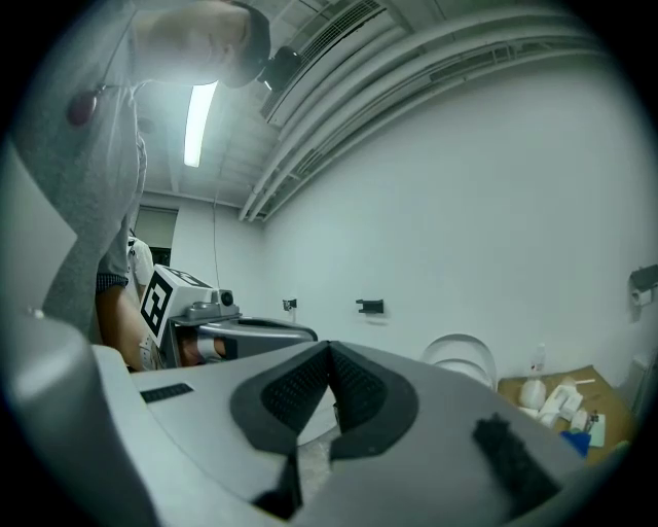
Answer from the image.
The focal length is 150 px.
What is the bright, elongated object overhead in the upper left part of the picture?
A ceiling light
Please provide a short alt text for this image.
Wide-angle gripper view of a person with a handheld device in a white-walled room.
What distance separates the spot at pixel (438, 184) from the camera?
About 0.758 metres
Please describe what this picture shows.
A fisheye view from a gripper shows its grey and black jaws in the foreground, a person in a grey top on the left holding a device with a black-and-white marker cube, and a white-walled room with a cluttered brown surface on the right.
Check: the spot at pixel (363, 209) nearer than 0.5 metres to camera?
No
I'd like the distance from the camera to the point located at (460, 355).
About 0.463 metres
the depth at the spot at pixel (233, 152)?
About 1.469 metres
